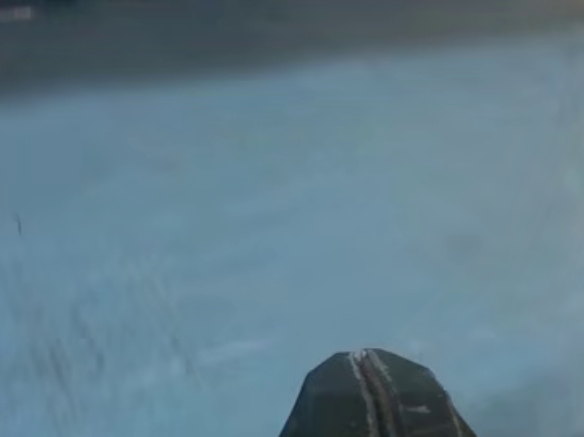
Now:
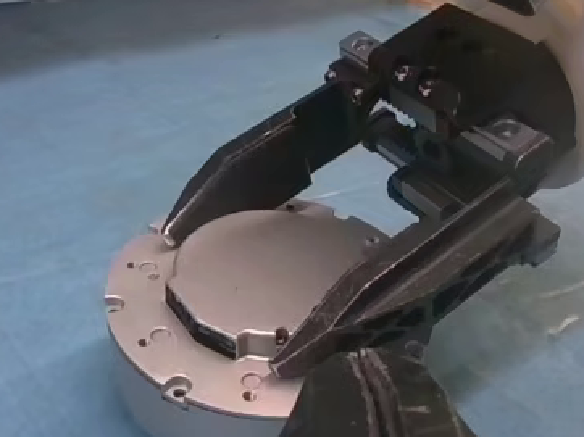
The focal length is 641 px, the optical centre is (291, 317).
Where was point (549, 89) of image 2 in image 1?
out of view
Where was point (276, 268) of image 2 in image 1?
out of view
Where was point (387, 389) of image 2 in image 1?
on the gripper
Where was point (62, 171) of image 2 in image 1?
[368, 203]
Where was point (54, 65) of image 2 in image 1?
[302, 62]
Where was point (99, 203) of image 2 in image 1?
[428, 253]
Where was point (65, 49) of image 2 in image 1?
[306, 43]
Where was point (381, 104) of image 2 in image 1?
out of view
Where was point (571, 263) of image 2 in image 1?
out of view
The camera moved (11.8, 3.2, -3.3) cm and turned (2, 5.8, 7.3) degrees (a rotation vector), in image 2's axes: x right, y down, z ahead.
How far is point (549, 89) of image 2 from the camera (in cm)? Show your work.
In image 1: out of view, so can't triangulate
Estimated depth: about 16.4 cm
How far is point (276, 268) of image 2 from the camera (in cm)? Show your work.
In image 1: out of view, so can't triangulate
Estimated depth: about 17.4 cm
